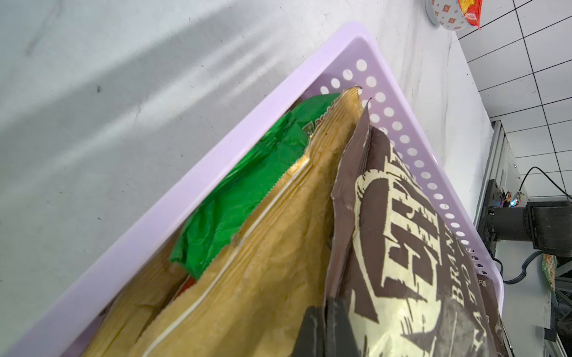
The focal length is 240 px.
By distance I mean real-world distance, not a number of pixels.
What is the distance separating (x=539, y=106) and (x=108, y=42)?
31.54 inches

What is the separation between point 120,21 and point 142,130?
0.215ft

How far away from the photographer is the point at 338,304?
89 millimetres

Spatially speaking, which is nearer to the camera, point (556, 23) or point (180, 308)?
point (180, 308)

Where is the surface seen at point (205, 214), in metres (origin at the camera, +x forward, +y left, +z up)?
(0.120, 0.038, -0.017)

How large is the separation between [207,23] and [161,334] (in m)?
0.194

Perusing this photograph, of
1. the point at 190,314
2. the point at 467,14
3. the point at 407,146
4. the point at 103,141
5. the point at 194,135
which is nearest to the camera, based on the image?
the point at 190,314

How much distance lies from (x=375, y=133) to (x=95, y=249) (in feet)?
0.631

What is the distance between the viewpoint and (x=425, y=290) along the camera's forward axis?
11.0cm

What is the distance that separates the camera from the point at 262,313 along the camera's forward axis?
0.103 metres

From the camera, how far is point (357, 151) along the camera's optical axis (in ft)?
0.519

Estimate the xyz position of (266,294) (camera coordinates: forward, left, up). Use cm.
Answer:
(10.6, 0.8, -4.8)

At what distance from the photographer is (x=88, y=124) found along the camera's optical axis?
0.492 ft

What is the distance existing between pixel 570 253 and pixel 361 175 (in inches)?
18.40

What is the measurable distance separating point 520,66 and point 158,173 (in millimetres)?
735

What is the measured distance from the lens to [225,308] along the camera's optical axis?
9.8cm

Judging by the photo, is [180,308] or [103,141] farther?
[103,141]

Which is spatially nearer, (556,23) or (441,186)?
(441,186)

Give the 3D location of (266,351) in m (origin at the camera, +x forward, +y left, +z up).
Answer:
(0.099, 0.008, -0.067)

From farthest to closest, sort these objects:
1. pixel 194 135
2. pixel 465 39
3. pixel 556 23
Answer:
pixel 465 39 → pixel 556 23 → pixel 194 135

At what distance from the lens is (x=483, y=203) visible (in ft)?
1.467

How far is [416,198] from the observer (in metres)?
0.144

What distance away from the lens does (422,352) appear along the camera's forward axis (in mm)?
98
